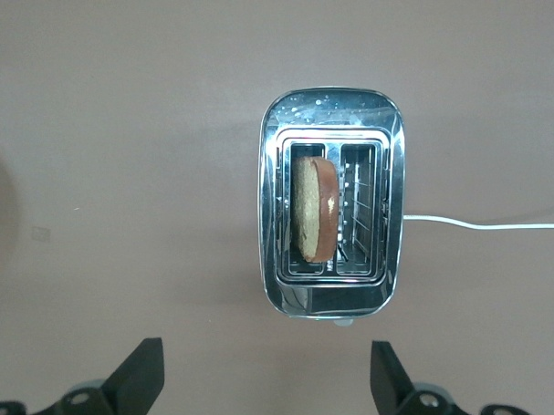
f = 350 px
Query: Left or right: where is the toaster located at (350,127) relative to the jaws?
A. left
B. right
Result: B
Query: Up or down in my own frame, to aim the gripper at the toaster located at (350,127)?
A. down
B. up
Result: B
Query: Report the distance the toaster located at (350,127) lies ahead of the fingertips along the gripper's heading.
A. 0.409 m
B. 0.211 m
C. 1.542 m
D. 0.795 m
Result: B
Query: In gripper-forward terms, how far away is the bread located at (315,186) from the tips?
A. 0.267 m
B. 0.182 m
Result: B
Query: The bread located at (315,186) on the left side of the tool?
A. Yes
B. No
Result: B
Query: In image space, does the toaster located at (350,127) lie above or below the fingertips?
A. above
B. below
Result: A
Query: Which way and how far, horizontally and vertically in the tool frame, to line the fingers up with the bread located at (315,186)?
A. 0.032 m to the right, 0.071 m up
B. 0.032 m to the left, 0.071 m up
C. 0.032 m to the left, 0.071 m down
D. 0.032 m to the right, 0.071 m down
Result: A
